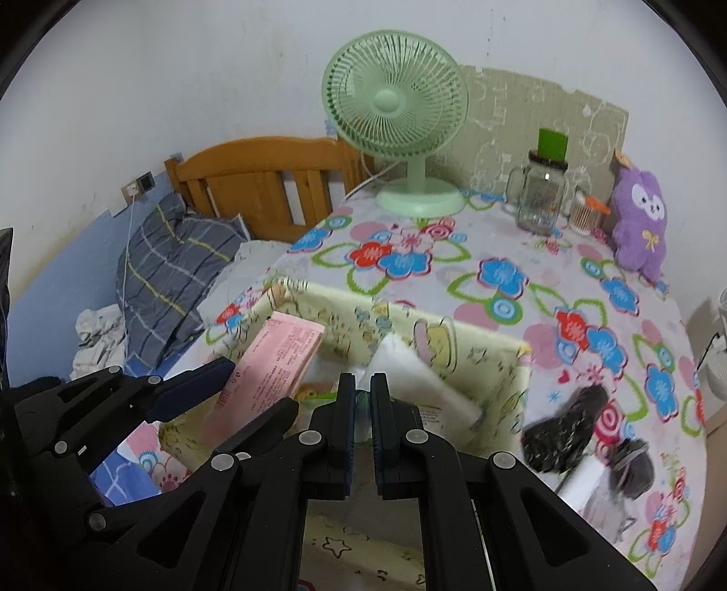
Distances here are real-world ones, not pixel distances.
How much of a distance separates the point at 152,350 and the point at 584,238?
111.8 centimetres

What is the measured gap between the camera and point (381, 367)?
19.3 centimetres

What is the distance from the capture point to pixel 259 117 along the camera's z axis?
626 mm

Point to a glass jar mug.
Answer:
[541,196]

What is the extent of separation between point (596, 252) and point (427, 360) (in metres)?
0.442

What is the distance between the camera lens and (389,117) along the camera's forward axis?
0.318 metres

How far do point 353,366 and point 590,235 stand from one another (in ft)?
1.758

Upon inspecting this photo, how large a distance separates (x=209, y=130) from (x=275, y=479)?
3.523 feet

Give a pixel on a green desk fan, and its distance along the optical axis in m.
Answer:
[395,105], 0.299 m

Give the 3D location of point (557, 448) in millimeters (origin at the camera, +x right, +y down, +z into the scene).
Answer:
(158, 109, 164)

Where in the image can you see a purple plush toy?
[641,223]

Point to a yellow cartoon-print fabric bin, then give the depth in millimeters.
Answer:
(482, 350), 170 millimeters

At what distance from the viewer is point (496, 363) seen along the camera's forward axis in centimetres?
16.9

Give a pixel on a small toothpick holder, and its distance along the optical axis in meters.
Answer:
[586, 214], 0.376 meters

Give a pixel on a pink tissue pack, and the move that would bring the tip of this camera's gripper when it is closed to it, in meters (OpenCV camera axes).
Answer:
(273, 364), offset (-0.049, -0.008, 0.016)

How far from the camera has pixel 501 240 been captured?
403 mm

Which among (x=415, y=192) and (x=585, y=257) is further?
(x=415, y=192)

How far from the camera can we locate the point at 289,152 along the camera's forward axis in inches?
25.41

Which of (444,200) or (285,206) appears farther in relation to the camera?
(285,206)

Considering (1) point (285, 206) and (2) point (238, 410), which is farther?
(1) point (285, 206)

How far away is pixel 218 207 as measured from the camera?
37.44 inches

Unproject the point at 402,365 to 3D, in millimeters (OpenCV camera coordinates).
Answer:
(28, 37, 186)

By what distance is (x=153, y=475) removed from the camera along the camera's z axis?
19.0cm
